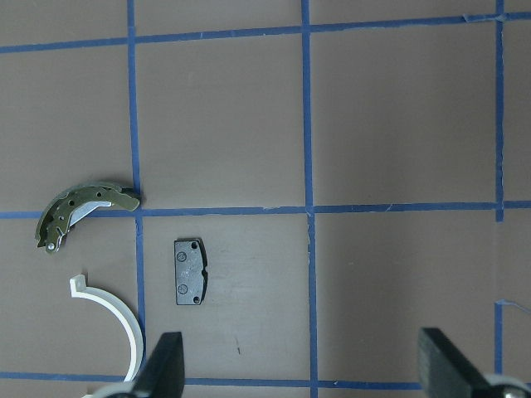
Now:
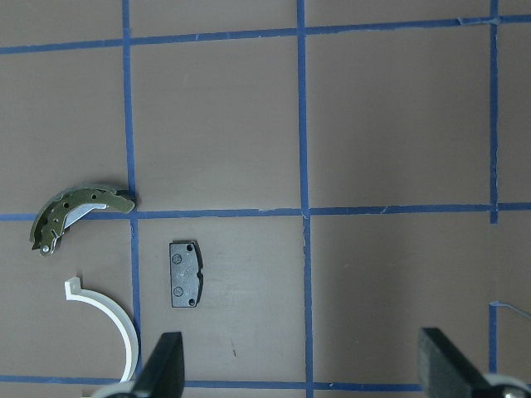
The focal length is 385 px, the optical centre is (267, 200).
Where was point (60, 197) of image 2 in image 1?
[66, 195]
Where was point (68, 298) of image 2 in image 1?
[73, 295]
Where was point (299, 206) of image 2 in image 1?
[303, 204]
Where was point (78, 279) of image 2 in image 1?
[83, 276]
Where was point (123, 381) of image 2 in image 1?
[127, 379]
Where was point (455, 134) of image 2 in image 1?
[461, 132]
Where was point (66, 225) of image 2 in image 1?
[72, 223]
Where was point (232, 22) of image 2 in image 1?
[237, 20]
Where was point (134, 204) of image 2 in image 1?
[139, 202]
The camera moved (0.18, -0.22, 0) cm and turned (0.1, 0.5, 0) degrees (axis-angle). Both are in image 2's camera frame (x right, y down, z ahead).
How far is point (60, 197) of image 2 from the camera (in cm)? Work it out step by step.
Match in image 1: (66, 195)
Lens distortion: small
With the camera's turn undone = (66, 195) rotated by (-0.1, -0.5, 0) degrees = (62, 196)
Disparity in x = 62 - 60 = 2 px, too small to triangulate
Depth by eye: about 52.1 cm
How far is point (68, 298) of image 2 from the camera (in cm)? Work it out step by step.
Match in image 1: (73, 295)
Lens distortion: small
With the camera's turn undone = (73, 295) rotated by (-0.1, -0.5, 0) degrees = (69, 296)
Disparity in y = 296 - 298 = -2 px, too small to triangulate
Depth by eye: about 52.6 cm
